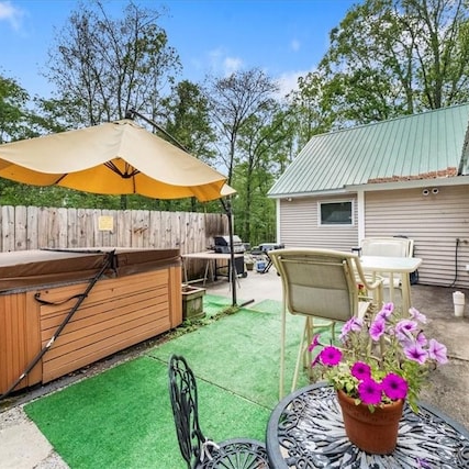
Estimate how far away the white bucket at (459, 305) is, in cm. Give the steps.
Edge pixels: (458, 290), (459, 317)
True size ~ 37.6 cm
Size in the image = sqrt((459 - 458)**2 + (317 - 290)**2) = 27 px
Focal length ~ 290 px
Distance from the camera = focal length * true size / size in the image = 290 * 37.6 / 27 = 403.9 cm
